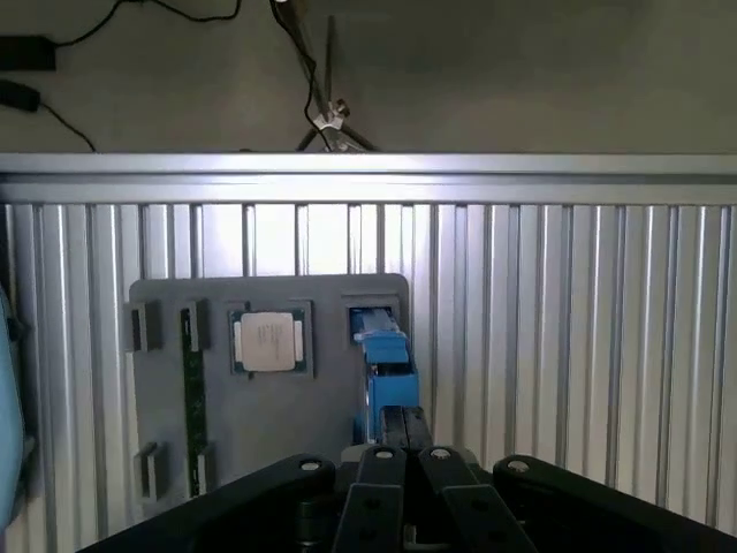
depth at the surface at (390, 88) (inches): 44.6
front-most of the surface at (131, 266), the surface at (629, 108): surface at (131, 266)
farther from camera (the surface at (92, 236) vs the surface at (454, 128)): surface at (454, 128)
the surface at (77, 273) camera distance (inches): 13.3
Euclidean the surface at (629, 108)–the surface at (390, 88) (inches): 24.1
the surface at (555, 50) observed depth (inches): 44.7
